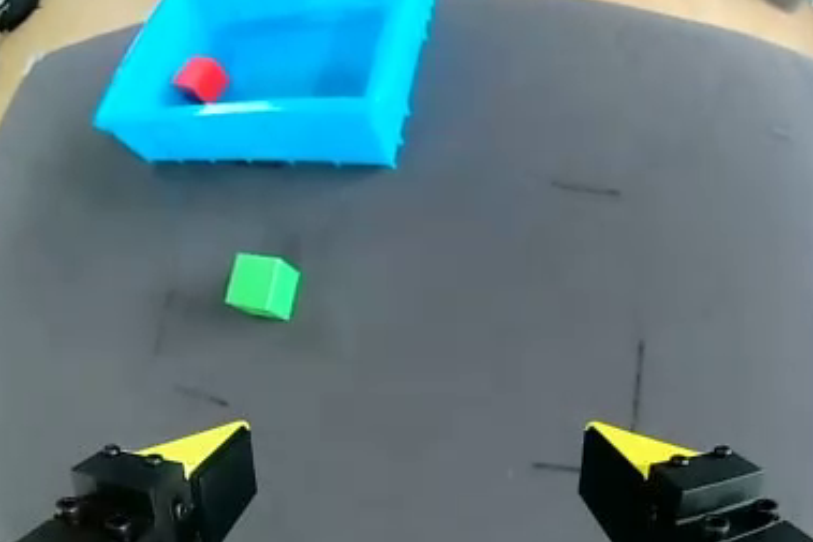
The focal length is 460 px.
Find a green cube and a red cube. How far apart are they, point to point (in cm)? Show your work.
Green cube: at (264, 283), depth ≈ 24.2 cm
Red cube: at (202, 76), depth ≈ 29.8 cm
Gap across the image ≈ 18.2 cm
Depth gap = 29.8 − 24.2 = 5.6 cm
Distance = √(gap across the image² + depth gap²) = √(18.2² + 5.6²) = 19.0 cm
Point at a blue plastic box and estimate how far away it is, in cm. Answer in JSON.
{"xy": [316, 26], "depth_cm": 33.2}
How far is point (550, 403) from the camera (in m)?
0.23
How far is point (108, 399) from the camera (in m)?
0.26
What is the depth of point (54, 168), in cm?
33.9
